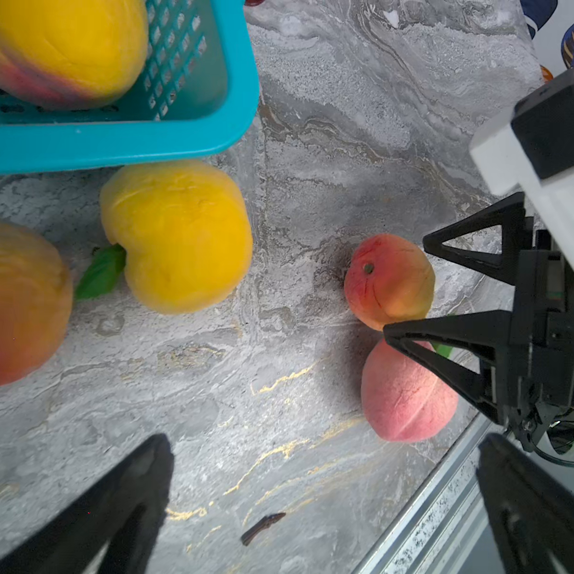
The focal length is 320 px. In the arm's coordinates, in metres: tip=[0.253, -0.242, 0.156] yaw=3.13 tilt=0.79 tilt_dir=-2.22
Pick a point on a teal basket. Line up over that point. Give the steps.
Teal basket: pixel (196, 88)
Where the gripper would land: (218, 378)
Gap right in the picture ≈ -0.033 m
Gap up in the picture ≈ 0.140 m
Picture right, in the arm's axes = (cos(yaw), sin(yaw)) = (cos(3.13), sin(3.13)) = (-1.000, 0.012)
Picture up, in the arm's axes = (-sin(yaw), cos(yaw)) = (-0.012, -1.000)
Move = gap right × picture right + gap up × picture up = -0.033 × (-1.000, 0.012) + 0.140 × (-0.012, -1.000) = (0.031, -0.140) m
Goal = tip + move = (0.253, -0.242) + (0.031, -0.140) = (0.284, -0.382) m
Length of the move = √(0.031² + (-0.140)²) = 0.143 m
Lined up already (within 0.02 m)? 0.143 ≥ 0.02, so no
